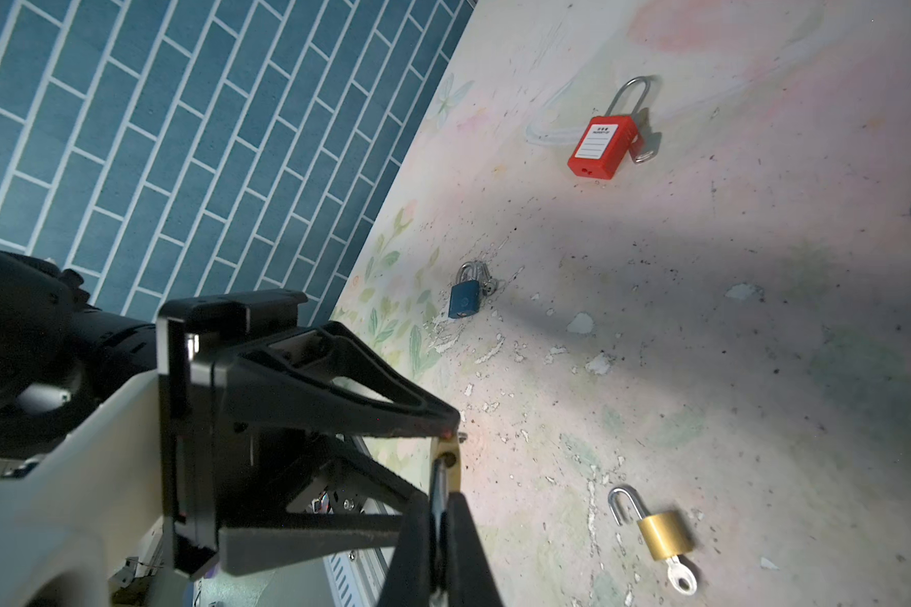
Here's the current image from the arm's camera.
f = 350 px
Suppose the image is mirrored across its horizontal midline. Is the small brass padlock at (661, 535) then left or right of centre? Right.
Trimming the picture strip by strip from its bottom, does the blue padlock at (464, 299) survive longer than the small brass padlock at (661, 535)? Yes.
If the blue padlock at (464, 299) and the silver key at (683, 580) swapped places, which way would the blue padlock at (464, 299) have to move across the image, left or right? Right.
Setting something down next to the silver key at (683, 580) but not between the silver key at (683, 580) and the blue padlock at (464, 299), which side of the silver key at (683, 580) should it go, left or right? Right.
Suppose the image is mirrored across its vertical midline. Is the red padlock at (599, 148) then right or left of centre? Left.
